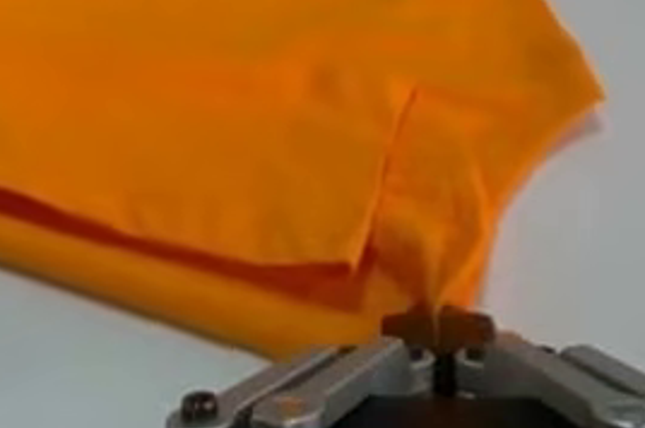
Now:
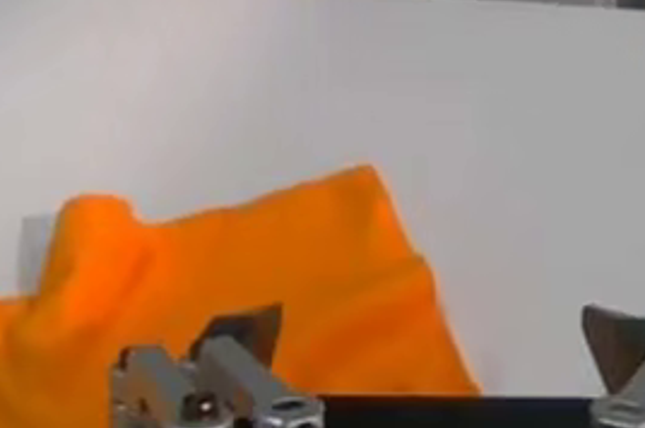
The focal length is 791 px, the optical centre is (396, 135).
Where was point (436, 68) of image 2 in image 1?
out of view
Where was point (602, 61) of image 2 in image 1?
out of view
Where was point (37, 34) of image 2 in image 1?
out of view
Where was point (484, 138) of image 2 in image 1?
out of view
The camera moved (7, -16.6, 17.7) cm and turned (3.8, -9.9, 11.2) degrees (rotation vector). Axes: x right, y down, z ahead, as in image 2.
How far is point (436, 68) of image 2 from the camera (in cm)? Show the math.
Match in image 1: out of view, so can't triangulate
Depth by eye ≈ 38.2 cm
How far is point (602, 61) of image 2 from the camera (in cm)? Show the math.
Match in image 1: out of view, so can't triangulate
Depth by eye ≈ 38.1 cm
